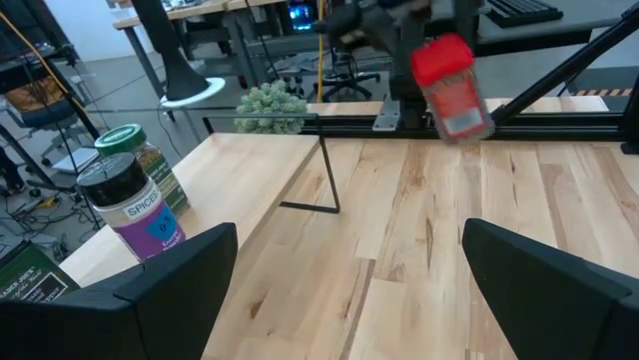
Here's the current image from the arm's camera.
The distance from the camera to the surface at x=526, y=182 is 0.513 m.
The distance from the camera to the blue-lidded jar seen at x=131, y=204 is 0.251 m.
The distance from the camera to the surface at x=525, y=344 is 0.079 m.
